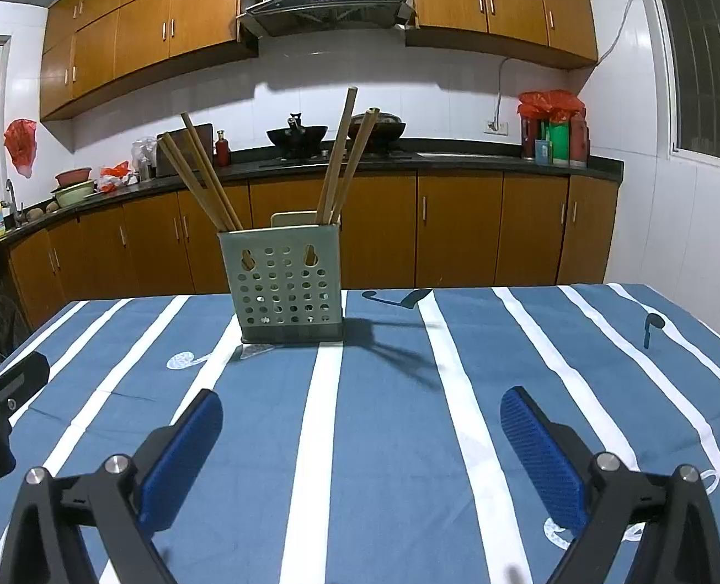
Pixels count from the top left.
Comparing how far the spot at column 305, row 371 and the spot at column 196, row 245 are from the camera, the farther is the spot at column 196, row 245.
Seen from the camera, the spot at column 293, row 374 lies at a depth of 34.9 centimetres.
The range from the camera to the spot at column 492, row 100 is 176.4 centimetres.
The spot at column 421, row 486 is at a depth of 21.9 centimetres.
The photo places the spot at column 528, row 190 at a depth of 145.2 centimetres.
